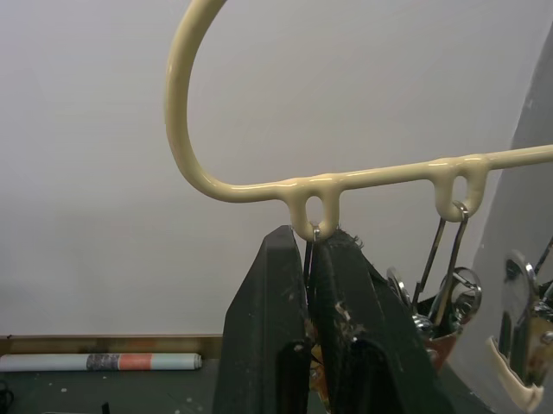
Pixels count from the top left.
- Looking at this photo, what's the depth of pixel (445, 202), in cm?
- approximately 8.9 cm
- Pixel (229, 315): more than 3.1 cm from the lens or not?
- yes
- Looking at this photo, what's the depth of pixel (104, 360), in cm?
- approximately 93.0 cm
- Work out how far pixel (310, 351) is from the camera's viewpoint. In cm, please.
- approximately 6.0 cm
- Which is farther out, pixel (200, 14) or pixel (468, 200)?
- pixel (468, 200)
